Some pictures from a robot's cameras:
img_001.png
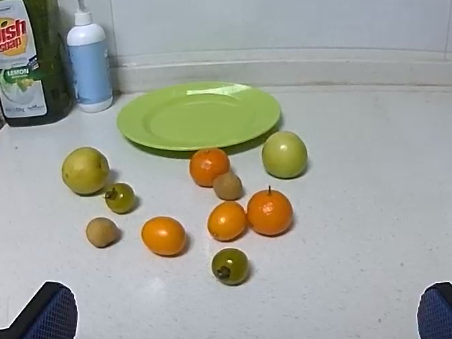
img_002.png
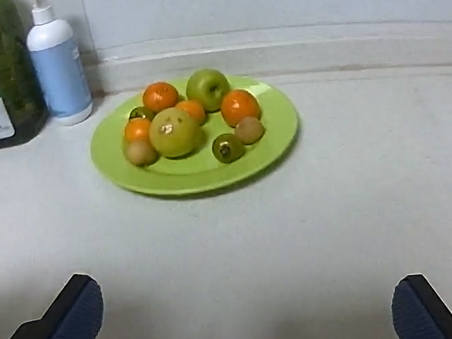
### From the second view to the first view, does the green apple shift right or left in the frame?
Right

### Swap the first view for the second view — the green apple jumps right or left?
Left

